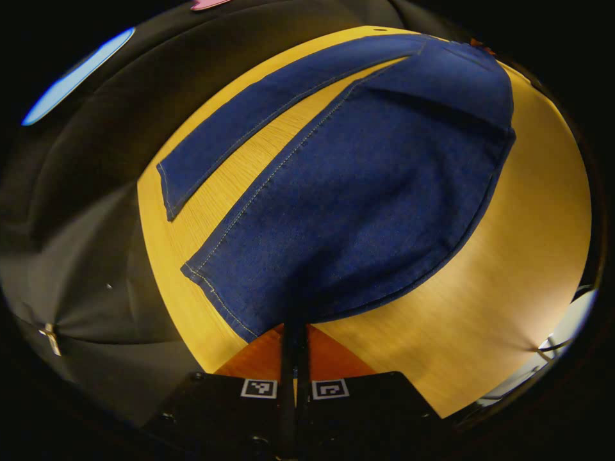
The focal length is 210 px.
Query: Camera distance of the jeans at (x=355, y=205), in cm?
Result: 15.2
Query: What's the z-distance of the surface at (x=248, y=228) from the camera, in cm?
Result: 18.0
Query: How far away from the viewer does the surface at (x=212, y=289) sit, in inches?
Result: 7.0
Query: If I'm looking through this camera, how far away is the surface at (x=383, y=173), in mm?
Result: 151
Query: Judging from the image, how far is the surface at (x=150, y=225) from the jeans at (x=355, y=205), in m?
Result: 0.315
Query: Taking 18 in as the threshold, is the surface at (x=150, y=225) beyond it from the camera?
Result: No.
